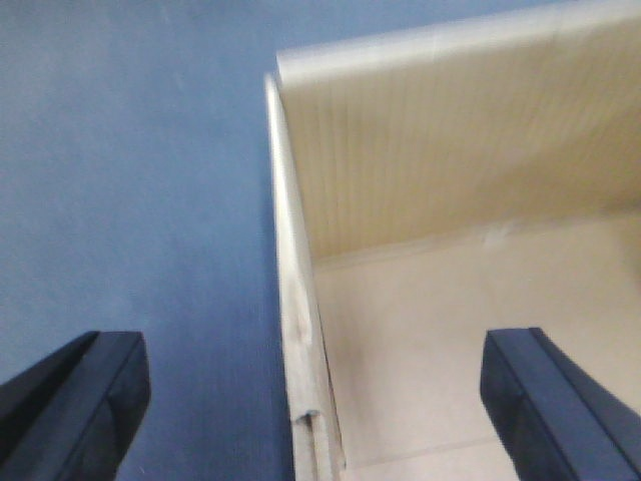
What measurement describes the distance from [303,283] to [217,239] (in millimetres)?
318

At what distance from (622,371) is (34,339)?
0.448 meters

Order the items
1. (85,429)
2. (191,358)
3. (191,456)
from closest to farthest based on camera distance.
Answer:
(85,429)
(191,456)
(191,358)

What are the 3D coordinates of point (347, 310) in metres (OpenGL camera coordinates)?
(0.030, -0.071, -0.384)

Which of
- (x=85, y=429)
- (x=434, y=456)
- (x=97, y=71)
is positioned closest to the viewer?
(x=85, y=429)

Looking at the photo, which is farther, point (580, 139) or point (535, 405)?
point (580, 139)

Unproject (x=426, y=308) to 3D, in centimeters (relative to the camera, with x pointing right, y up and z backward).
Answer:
(9.1, -6.8, -38.2)

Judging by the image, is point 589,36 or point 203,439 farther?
point 203,439

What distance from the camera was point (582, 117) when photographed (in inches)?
12.26

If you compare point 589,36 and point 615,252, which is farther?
point 615,252

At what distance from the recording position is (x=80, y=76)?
1.943ft

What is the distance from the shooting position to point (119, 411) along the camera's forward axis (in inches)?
3.83

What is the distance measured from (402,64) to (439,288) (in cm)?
19.8

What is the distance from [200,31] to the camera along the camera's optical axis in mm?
628

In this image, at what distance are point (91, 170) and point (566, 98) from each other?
0.433 m

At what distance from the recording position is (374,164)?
31.4cm

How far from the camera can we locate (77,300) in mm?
429

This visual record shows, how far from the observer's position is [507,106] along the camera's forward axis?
0.293 m

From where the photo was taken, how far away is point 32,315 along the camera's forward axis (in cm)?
42.4

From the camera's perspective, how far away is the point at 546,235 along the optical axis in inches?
16.09

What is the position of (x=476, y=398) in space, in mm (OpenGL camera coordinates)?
(116, -124, -345)

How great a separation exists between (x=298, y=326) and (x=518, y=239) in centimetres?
32.5

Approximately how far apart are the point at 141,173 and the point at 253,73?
179 millimetres
